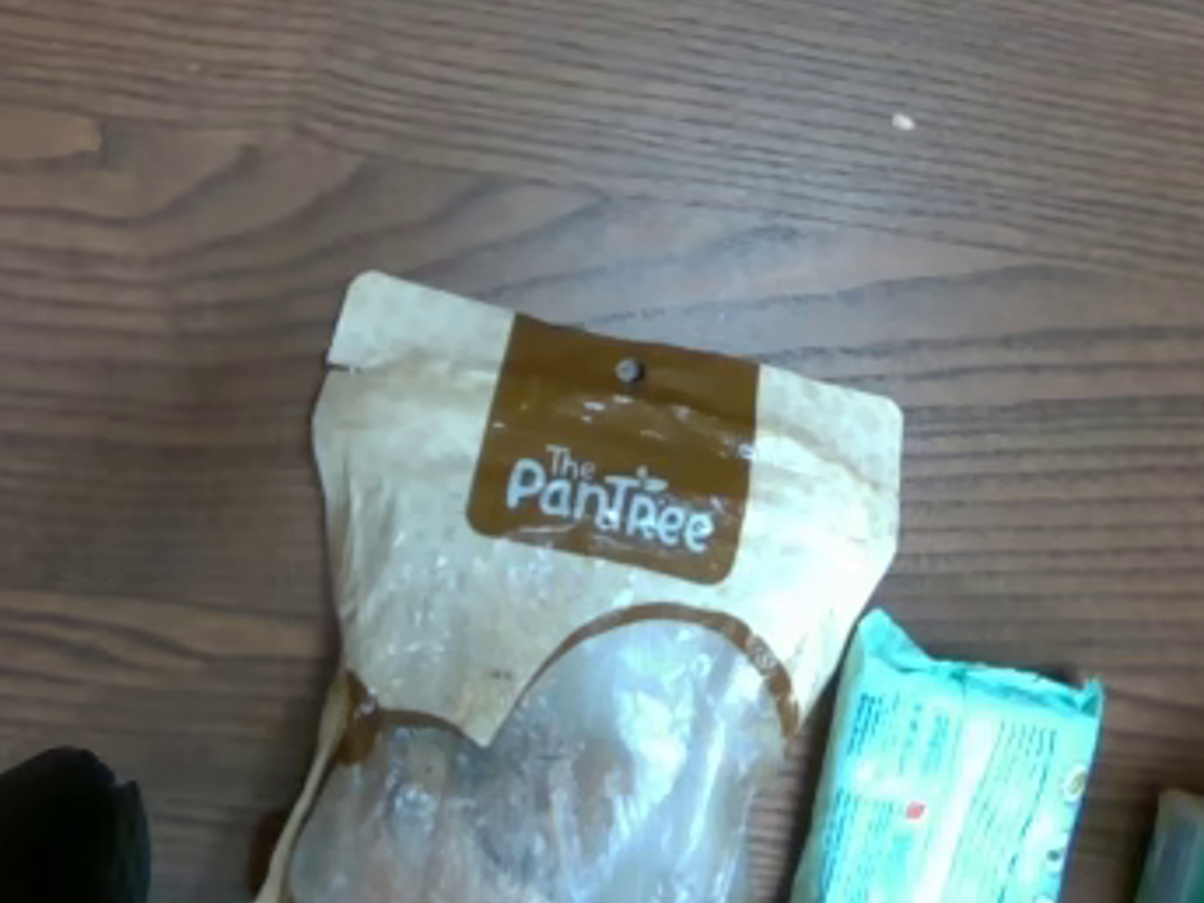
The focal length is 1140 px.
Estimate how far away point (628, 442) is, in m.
0.293
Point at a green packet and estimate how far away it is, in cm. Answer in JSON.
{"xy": [960, 754], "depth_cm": 30.4}
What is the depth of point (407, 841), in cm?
27.4
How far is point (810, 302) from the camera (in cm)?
32.4
